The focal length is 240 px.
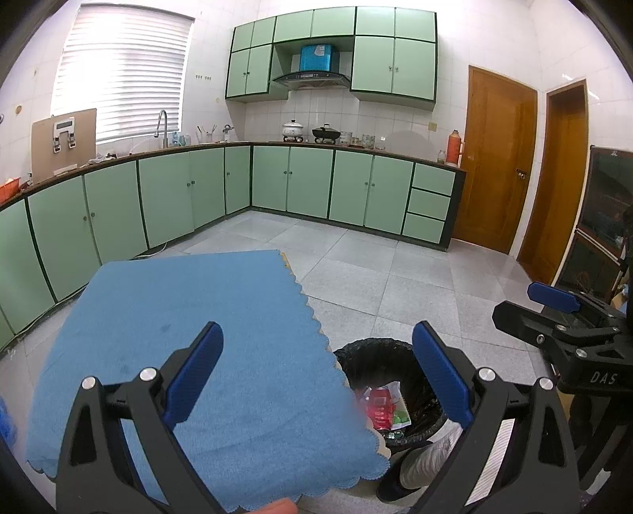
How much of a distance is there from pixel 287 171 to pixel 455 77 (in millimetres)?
2146

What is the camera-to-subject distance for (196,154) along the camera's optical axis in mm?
1693

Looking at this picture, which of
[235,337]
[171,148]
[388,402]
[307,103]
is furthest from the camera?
[307,103]

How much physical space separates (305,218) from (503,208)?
223.2 centimetres

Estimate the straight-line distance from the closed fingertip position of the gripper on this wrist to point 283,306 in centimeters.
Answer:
32.2

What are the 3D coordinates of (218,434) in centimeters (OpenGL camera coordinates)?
(-11.9, -20.7, -21.3)

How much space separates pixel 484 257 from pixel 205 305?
252.7cm

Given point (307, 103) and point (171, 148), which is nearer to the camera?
point (171, 148)

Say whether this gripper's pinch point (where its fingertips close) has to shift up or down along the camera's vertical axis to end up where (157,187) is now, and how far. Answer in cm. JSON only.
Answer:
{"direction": "up", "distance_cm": 56.3}

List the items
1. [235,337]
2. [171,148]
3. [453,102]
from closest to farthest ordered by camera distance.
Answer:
1. [235,337]
2. [171,148]
3. [453,102]

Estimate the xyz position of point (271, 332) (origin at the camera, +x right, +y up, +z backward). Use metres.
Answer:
(-0.079, -0.120, -0.382)

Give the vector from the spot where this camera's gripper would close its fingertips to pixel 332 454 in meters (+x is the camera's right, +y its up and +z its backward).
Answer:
(0.015, -0.188, -0.080)

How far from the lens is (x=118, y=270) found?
480mm

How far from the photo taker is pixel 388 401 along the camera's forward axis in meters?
0.609

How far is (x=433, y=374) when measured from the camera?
0.084 meters

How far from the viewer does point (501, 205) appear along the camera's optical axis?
6.875 ft

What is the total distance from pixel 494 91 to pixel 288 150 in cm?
238.0

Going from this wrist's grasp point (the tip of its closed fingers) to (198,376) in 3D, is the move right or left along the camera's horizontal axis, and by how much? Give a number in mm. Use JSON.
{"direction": "left", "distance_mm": 48}

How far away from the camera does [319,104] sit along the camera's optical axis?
240.9cm

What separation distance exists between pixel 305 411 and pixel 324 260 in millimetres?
1471

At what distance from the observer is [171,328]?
1.164 feet

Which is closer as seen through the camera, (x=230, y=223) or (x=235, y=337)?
(x=235, y=337)

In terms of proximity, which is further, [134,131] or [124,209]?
[134,131]

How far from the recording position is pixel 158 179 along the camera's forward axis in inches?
56.33

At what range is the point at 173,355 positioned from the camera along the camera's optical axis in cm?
7.6

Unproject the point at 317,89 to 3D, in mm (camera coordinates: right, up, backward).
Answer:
(-14, 1971, -2336)

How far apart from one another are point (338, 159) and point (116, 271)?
2.002 metres
